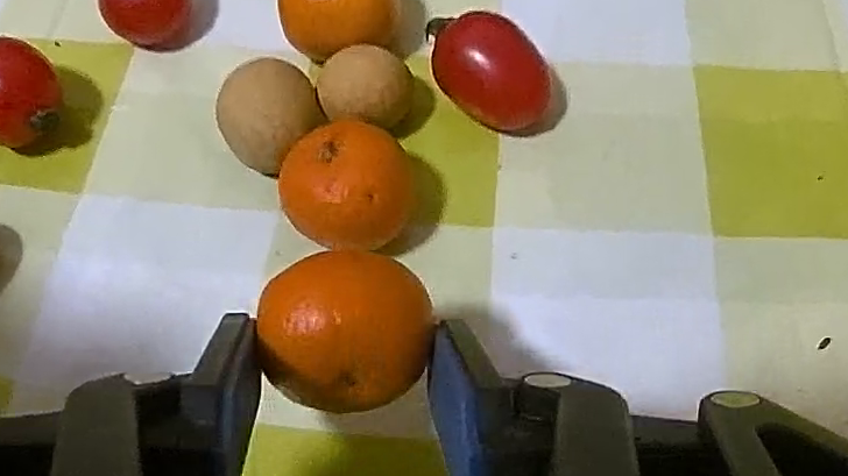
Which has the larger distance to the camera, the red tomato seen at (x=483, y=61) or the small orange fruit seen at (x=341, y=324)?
red tomato
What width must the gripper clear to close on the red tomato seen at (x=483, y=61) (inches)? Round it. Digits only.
1
